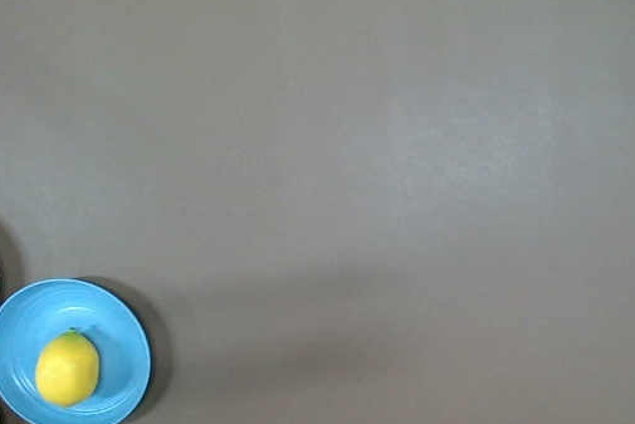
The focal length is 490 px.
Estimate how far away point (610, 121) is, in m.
0.579
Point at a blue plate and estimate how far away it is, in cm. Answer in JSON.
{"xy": [44, 308], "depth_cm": 59.4}
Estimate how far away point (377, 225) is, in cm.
59.4
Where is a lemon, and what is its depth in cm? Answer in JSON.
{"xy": [67, 370], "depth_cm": 55.5}
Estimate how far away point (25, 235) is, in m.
0.593
